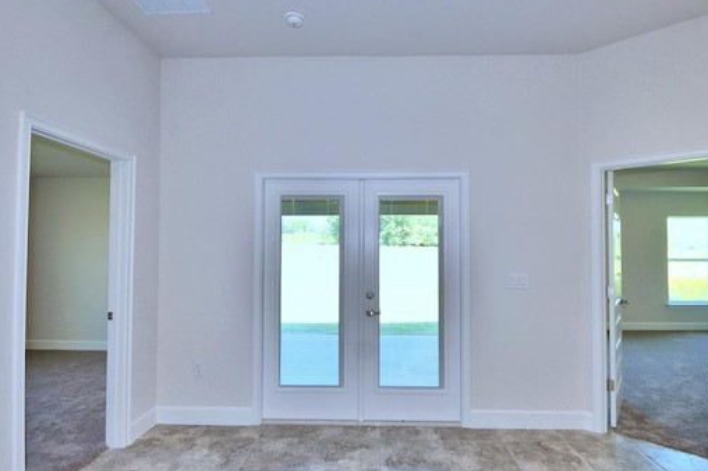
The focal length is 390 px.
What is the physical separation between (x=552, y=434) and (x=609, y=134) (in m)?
2.44

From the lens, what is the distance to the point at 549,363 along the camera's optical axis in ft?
10.4

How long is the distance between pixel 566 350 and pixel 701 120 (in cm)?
196

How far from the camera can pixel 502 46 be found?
10.1ft

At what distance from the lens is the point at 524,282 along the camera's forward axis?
319 cm

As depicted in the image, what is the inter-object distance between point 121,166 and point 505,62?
3.18 meters

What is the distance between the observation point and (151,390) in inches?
129

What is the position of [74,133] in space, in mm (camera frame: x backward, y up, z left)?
(-2500, 635, 1724)

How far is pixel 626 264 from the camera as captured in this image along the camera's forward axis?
703 cm

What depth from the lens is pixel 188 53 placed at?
3.34m

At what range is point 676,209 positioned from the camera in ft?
22.6

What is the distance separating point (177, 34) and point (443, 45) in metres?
2.06

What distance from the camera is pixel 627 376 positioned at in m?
4.44

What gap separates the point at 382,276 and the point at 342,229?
53 centimetres

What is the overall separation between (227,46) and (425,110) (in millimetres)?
1692

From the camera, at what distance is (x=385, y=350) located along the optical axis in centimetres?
331

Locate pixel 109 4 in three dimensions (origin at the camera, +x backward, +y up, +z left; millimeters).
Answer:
(-2719, 1558, 1645)

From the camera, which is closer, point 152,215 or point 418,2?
point 418,2

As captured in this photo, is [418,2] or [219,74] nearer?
[418,2]

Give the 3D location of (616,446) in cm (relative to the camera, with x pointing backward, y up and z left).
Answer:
(-283, -158, -197)

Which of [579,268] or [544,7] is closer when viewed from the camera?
[544,7]
